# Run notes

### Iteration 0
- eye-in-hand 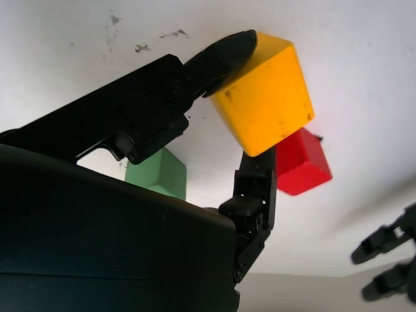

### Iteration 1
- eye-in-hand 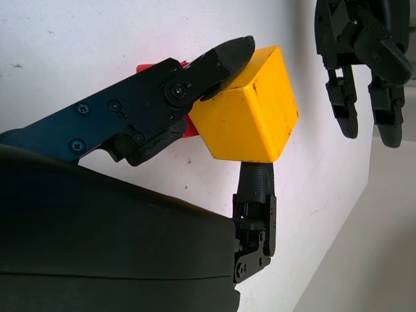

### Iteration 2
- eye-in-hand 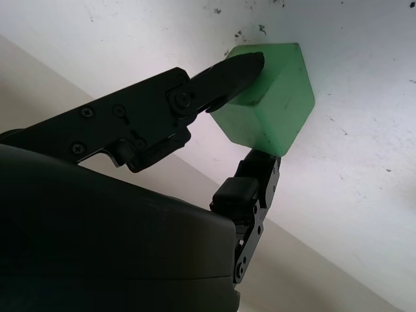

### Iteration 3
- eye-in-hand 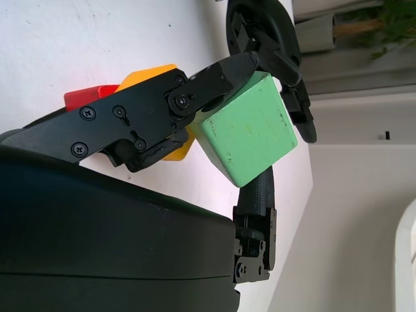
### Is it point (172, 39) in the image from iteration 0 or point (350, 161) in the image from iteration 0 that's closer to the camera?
Point (172, 39) in the image from iteration 0.

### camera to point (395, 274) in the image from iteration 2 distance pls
454 mm.

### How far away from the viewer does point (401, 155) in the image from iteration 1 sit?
1186 mm.

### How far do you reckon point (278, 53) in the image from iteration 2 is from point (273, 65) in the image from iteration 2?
13 mm.

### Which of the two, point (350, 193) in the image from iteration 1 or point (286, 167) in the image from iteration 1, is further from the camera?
Point (350, 193) in the image from iteration 1.

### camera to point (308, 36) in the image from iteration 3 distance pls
1781 mm.

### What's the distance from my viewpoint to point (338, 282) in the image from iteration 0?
1074 mm.

